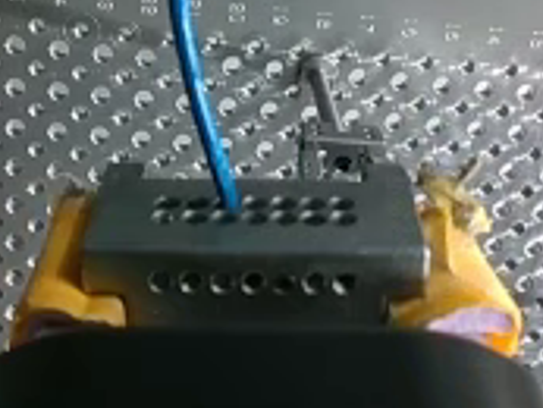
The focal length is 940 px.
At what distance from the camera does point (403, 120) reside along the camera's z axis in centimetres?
45.1

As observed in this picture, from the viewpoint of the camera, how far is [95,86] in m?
0.439

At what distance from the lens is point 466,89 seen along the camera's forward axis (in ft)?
1.459

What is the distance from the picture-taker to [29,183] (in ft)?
1.507

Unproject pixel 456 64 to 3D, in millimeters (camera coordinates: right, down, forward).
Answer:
(87, -65, 440)

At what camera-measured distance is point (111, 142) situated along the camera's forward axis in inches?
17.91

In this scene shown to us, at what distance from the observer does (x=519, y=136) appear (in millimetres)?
457

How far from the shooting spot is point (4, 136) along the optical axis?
447mm

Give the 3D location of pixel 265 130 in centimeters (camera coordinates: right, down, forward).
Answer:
(-0.3, -3.6, 45.3)

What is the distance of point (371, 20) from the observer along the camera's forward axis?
1.409 feet

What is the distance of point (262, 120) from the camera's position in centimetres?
45.0

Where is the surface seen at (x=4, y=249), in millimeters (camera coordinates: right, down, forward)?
(-136, 23, 477)
